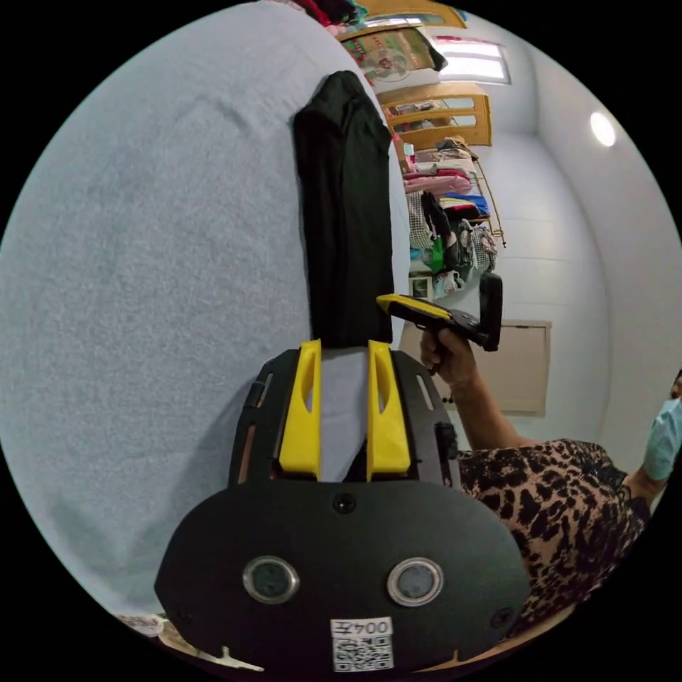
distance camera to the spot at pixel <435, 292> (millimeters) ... 1831
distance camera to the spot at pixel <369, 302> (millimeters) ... 280
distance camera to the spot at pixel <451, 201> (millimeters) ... 1413
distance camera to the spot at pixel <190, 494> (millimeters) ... 94
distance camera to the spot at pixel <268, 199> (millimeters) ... 143
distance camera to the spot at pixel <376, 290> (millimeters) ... 306
